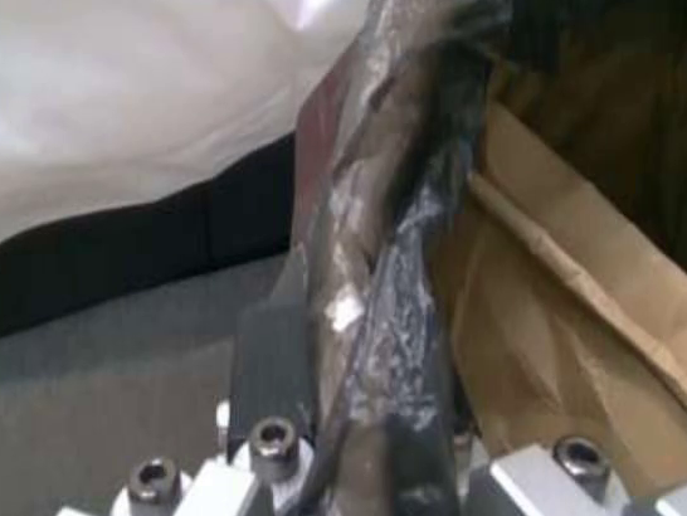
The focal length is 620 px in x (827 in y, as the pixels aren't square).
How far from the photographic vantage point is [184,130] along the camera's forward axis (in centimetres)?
26.9

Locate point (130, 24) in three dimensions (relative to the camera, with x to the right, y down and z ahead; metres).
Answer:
(-0.080, -0.066, 0.222)

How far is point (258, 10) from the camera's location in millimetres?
239

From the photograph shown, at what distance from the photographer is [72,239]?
0.34 meters

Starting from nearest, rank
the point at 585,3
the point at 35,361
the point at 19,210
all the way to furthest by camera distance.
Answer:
the point at 585,3 → the point at 19,210 → the point at 35,361

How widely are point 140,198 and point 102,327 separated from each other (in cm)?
11.1

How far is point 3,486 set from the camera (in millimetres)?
428

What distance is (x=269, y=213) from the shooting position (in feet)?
1.26

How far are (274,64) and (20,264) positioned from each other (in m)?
0.19

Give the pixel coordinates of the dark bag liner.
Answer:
(399, 225)

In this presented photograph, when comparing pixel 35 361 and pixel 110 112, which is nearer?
pixel 110 112

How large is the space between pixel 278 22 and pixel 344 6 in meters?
0.03

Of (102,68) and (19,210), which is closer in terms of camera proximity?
(102,68)

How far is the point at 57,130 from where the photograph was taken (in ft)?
0.78

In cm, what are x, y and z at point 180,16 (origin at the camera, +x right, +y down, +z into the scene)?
(-6.2, -6.9, 22.8)

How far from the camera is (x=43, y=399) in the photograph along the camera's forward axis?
0.39 meters

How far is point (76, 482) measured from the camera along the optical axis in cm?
44.3

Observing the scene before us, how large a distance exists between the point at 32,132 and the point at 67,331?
0.570 ft
